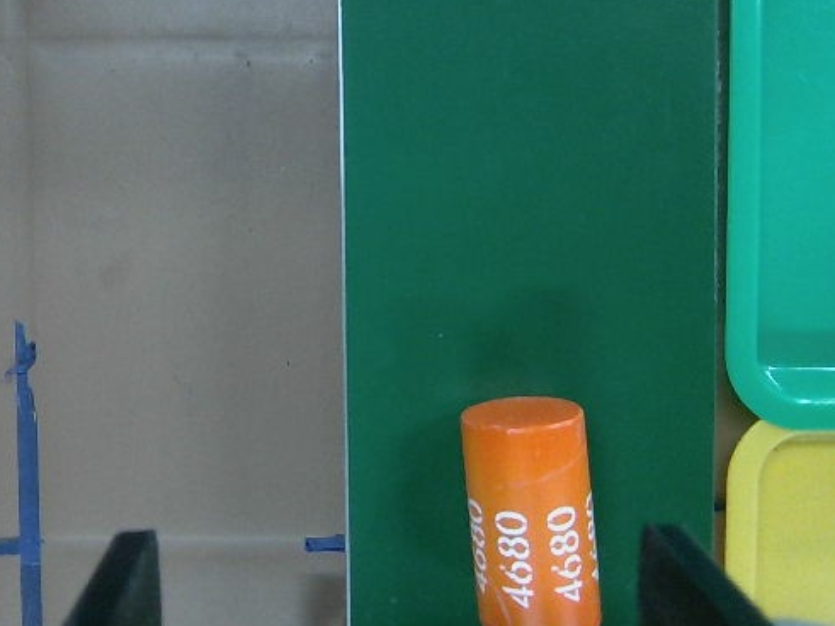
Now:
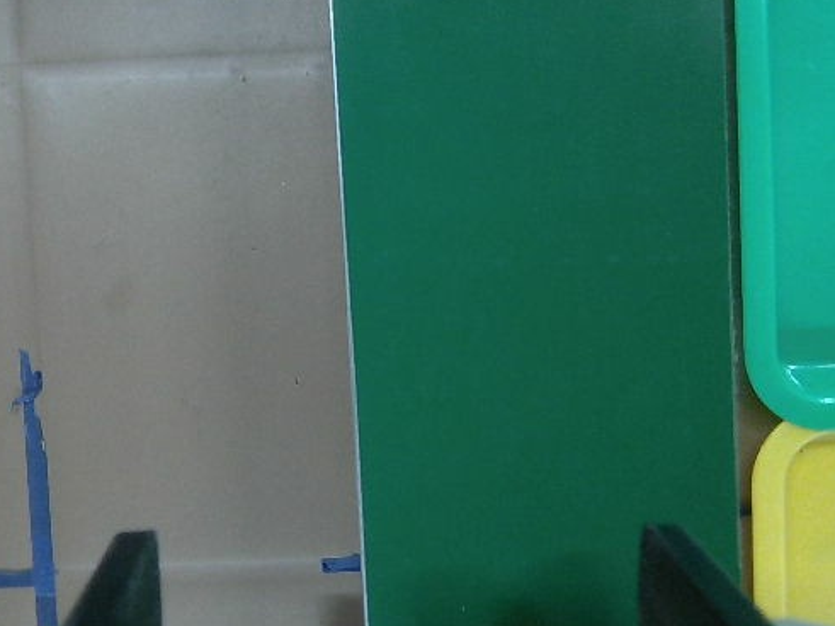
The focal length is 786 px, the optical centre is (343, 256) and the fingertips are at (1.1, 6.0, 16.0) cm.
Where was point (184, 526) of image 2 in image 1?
[171, 501]
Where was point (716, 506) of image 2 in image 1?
[694, 503]
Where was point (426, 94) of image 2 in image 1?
[428, 86]
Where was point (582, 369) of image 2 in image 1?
[569, 366]
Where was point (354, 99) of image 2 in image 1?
[358, 88]
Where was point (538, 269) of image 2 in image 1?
[530, 266]
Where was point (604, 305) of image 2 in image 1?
[593, 303]
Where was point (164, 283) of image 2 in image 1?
[161, 261]
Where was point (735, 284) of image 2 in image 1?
[719, 286]
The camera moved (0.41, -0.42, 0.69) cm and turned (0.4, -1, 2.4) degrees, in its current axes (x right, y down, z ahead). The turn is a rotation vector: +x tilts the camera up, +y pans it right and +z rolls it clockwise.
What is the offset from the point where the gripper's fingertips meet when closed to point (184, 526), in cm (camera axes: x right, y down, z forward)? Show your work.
Same point in image 1: (171, 501)
Lens distortion: small
Corrected for the turn = (171, 501) rotated by (-0.4, 1, -2.4) degrees = (195, 513)
Parallax in y = 513 - 526 = -13 px
Pixels from centre = 513 - 256 = 257 px
Depth = (focal length * move down - pixels from centre * move ahead) / parallax = (786 * (-0.42) - 257 * 0.69) / (-13) = (-330.12 - 177.33) / (-13) = -507.45 / (-13) = 39.0 cm
Right of the camera = (x - centre x) * depth / focal length = (184 - 343) * 39.0 / 786 = -7.9 cm
Down from the camera = (y - centre y) * depth / focal length = (526 - 256) * 39.0 / 786 = 13.4 cm
From the fingertips = (right, down, depth) - fingertips = (-7.9, 13.4, 39.0) - (1.1, 6.0, 16.0) = (-9.0, 7.4, 23.0) cm
Would closing now pinch that exact spot? no
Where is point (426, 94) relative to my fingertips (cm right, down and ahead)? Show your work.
Same point in image 1: (428, 86)
Lens distortion: small
Corrected for the turn = (428, 86) rotated by (-0.4, 1, -2.4) degrees = (435, 88)
Parallax in x = 435 - 426 = 9 px, too small to triangulate
Depth by eye ~ 30.2 cm
Right of the camera = (x - centre x) * depth / focal length = (426 - 343) * 30.2 / 786 = 3.2 cm
Down from the camera = (y - centre y) * depth / focal length = (94 - 256) * 30.2 / 786 = -6.2 cm
From the fingertips = (right, down, depth) - fingertips = (3.2, -6.2, 30.2) - (1.1, 6.0, 16.0) = (2.1, -12.2, 14.2) cm
Would closing now pinch that exact spot? no
